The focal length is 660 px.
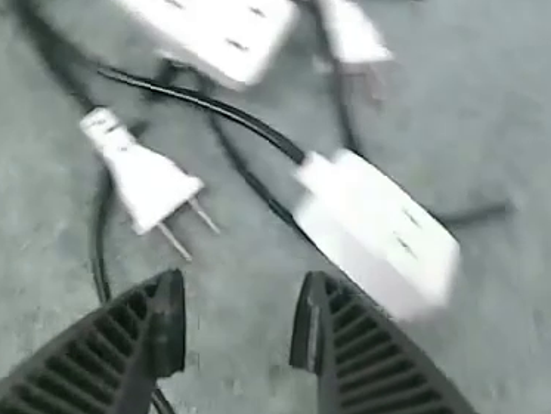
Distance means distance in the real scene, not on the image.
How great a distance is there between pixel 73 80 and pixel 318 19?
0.285 feet

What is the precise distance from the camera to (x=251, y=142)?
225mm

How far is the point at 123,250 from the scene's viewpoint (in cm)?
20.7

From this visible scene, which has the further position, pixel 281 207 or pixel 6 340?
pixel 281 207

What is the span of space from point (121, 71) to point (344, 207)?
8.5 centimetres

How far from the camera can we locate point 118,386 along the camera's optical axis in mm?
96

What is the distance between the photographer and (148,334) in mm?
110

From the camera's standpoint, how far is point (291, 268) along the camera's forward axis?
0.735 feet

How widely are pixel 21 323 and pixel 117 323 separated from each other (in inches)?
3.96

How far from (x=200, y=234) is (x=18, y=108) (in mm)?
70

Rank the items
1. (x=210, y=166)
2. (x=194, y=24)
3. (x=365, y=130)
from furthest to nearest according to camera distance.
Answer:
(x=365, y=130) > (x=210, y=166) > (x=194, y=24)

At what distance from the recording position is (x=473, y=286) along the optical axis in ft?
0.80

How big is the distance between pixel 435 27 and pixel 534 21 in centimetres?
4.5

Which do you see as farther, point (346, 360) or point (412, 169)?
point (412, 169)

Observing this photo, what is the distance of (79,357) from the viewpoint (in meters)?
0.10

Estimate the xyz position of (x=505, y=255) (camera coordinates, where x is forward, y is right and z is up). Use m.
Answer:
(0.251, 0.084, -0.017)

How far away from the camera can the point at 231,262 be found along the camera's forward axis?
21.8 cm

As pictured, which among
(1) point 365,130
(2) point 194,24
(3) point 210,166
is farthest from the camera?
(1) point 365,130

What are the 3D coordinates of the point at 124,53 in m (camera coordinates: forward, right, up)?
(0.216, -0.050, 0.051)

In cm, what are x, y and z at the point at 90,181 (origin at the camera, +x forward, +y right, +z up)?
(20.7, -5.8, 0.8)

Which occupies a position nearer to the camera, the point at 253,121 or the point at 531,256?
the point at 253,121

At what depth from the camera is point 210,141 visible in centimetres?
22.1

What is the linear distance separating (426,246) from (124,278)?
0.10 m
